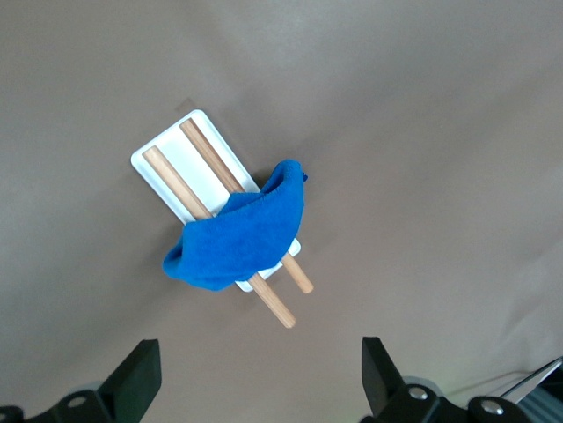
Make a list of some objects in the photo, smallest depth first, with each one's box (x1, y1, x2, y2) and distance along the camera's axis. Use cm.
1. wooden dowel: [143, 145, 296, 328], 28.8 cm
2. blue cloth: [163, 160, 307, 291], 31.6 cm
3. wooden dowel: [179, 118, 314, 293], 31.6 cm
4. white plastic tray: [131, 110, 301, 278], 41.2 cm

